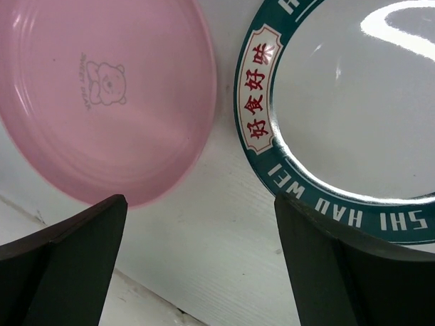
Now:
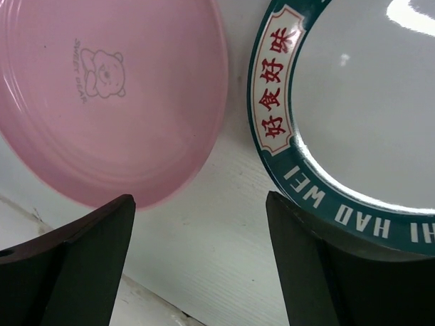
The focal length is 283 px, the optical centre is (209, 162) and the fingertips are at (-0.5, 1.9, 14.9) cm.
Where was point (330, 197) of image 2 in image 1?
[309, 192]
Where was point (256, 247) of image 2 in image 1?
[246, 241]
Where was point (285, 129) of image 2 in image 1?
[267, 131]
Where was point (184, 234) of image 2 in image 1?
[178, 232]
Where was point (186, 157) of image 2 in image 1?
[180, 158]
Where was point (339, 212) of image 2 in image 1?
[318, 205]
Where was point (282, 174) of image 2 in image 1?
[266, 171]
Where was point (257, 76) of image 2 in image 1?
[242, 84]
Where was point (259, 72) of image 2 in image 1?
[244, 81]
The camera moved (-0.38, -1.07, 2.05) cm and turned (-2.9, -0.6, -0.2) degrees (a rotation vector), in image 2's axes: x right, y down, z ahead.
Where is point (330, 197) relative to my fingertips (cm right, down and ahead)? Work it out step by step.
Same point in image 1: (309, 192)
Lens distortion: small
Corrected for the turn = (309, 192) rotated by (2.9, 0.6, 0.2) degrees = (312, 178)
Disparity in y = 178 - 197 = -19 px
Pixels from centre = 178 - 162 = 16 px
Depth = (focal length · move down - pixels from centre · move ahead) / disparity = (283 · (-1.07) - 16 · 2.05) / (-19) = (-302.81 - 32.8) / (-19) = -335.61 / (-19) = 17.7 cm
Right of the camera = (x - centre x) · depth / focal length = (330 - 209) · 17.7 / 283 = 7.6 cm
Down from the camera = (y - centre y) · depth / focal length = (197 - 162) · 17.7 / 283 = 2.2 cm
From the fingertips = (right, down, depth) - fingertips = (7.6, 2.2, 17.7) - (-0.5, 1.9, 14.9) = (8.1, 0.3, 2.8) cm
Is that point where the fingertips would close? no
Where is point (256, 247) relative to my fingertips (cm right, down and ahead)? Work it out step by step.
Same point in image 1: (246, 241)
Lens distortion: small
Corrected for the turn = (246, 241) rotated by (2.9, 0.6, 0.2) degrees = (248, 226)
Disparity in y = 226 - 247 = -21 px
Pixels from centre = 226 - 162 = 64 px
Depth = (focal length · move down - pixels from centre · move ahead) / disparity = (283 · (-1.07) - 64 · 2.05) / (-21) = (-302.81 - 131.2) / (-21) = -434.01 / (-21) = 20.7 cm
Right of the camera = (x - centre x) · depth / focal length = (256 - 209) · 20.7 / 283 = 3.4 cm
Down from the camera = (y - centre y) · depth / focal length = (247 - 162) · 20.7 / 283 = 6.2 cm
From the fingertips = (right, down, depth) - fingertips = (3.4, 6.2, 20.7) - (-0.5, 1.9, 14.9) = (3.9, 4.3, 5.8) cm
Is that point where the fingertips would close? no
